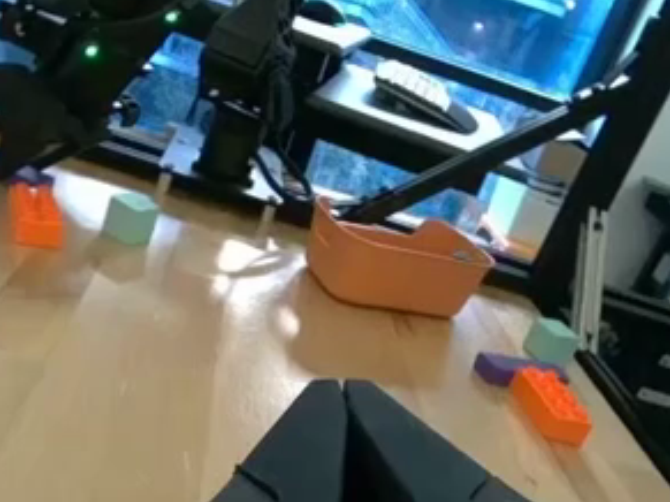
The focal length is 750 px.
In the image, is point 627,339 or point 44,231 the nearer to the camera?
point 44,231

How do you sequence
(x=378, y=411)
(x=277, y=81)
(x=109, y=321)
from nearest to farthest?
(x=378, y=411) → (x=109, y=321) → (x=277, y=81)

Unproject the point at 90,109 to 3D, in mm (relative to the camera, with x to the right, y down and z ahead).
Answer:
(-188, -108, 561)

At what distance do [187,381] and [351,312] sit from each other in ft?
0.686

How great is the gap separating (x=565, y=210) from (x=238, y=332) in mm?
427

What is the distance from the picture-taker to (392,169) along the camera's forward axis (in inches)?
46.63

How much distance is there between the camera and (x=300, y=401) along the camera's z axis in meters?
0.095

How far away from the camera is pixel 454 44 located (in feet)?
11.882

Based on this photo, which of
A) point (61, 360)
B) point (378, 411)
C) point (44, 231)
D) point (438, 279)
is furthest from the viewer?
point (438, 279)

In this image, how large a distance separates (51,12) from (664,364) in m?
0.720

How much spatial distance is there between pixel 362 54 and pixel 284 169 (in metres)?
0.849

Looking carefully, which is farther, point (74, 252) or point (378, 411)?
point (74, 252)

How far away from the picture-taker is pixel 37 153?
0.555 m

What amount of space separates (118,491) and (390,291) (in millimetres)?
338

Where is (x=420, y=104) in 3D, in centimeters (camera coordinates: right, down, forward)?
(14.0, -24.6, 128.8)

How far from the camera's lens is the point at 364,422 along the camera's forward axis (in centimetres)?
8.8

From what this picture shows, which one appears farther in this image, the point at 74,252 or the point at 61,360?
the point at 74,252

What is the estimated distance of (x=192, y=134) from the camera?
804 mm

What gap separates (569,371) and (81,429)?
450mm

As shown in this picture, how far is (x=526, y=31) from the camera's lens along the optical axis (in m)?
3.635

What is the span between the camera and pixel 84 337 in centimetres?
43.3

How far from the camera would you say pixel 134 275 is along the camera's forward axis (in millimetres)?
536

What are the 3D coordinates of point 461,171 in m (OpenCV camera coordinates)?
(0.126, -0.080, 0.774)
